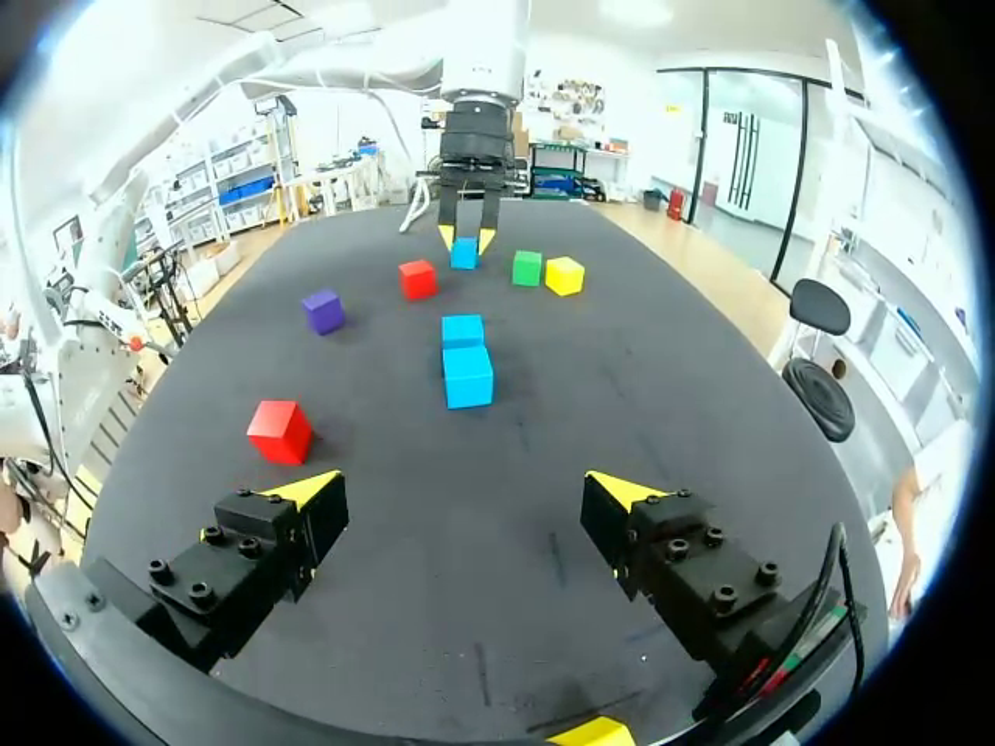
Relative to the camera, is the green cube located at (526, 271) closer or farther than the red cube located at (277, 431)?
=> Farther.
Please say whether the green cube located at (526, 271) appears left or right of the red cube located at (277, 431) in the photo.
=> Right.
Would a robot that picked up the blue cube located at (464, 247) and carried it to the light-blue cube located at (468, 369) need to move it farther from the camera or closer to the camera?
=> Closer.
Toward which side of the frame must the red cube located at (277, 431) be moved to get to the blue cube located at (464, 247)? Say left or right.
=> Right.
